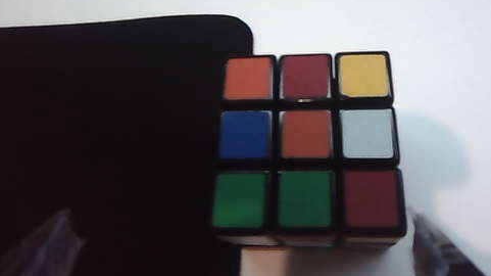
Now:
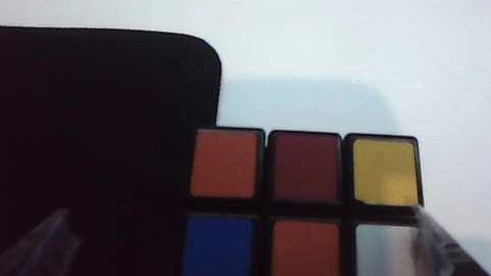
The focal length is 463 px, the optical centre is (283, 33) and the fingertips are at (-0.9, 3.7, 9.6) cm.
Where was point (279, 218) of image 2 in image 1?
[287, 110]
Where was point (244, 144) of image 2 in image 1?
[261, 65]
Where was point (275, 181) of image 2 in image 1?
[283, 86]
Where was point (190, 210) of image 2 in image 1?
[222, 110]
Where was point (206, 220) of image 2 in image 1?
[236, 114]
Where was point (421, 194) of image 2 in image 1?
[391, 88]
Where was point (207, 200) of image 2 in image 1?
[236, 102]
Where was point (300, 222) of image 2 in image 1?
[302, 111]
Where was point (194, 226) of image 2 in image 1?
[226, 118]
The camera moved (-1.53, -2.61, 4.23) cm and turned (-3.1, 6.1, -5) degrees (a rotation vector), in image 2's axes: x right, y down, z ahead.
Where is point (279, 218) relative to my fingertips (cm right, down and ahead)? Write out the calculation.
Same point in image 1: (287, 110)
Lens distortion: small
Corrected for the turn = (287, 110) rotated by (3.1, -6.1, 5) degrees = (232, 83)
Disparity in y = 83 - 218 = -135 px
Pixels from centre = 83 - 33 = 50 px
Depth = (focal length * move down - pixels from centre * move ahead) / disparity = (463 * (-2.61) - 50 * 4.23) / (-135) = (-1208.43 - 211.5) / (-135) = -1419.93 / (-135) = 10.5 cm
Right of the camera = (x - centre x) * depth / focal length = (279 - 283) * 10.5 / 463 = -0.1 cm
Down from the camera = (y - centre y) * depth / focal length = (218 - 33) * 10.5 / 463 = 4.2 cm
Offset = (right, down, depth) - fingertips = (-0.1, 4.2, 10.5) - (-0.9, 3.7, 9.6) = (0.8, 0.5, 0.9) cm
Between the fingers? maybe
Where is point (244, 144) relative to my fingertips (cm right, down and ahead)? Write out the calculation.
Same point in image 1: (261, 65)
Lens distortion: small
Corrected for the turn = (261, 65) rotated by (3.1, -6.1, 5) degrees = (210, 36)
Disparity in y = 36 - 144 = -108 px
Pixels from centre = 36 - 33 = 3 px
Depth = (focal length * move down - pixels from centre * move ahead) / disparity = (463 * (-2.61) - 3 * 4.23) / (-108) = (-1208.43 - 12.69) / (-108) = -1221.12 / (-108) = 11.3 cm
Right of the camera = (x - centre x) * depth / focal length = (244 - 283) * 11.3 / 463 = -1.0 cm
Down from the camera = (y - centre y) * depth / focal length = (144 - 33) * 11.3 / 463 = 2.7 cm
Offset = (right, down, depth) - fingertips = (-1.0, 2.7, 11.3) - (-0.9, 3.7, 9.6) = (-0.1, -1.0, 1.7) cm
Between the fingers? no
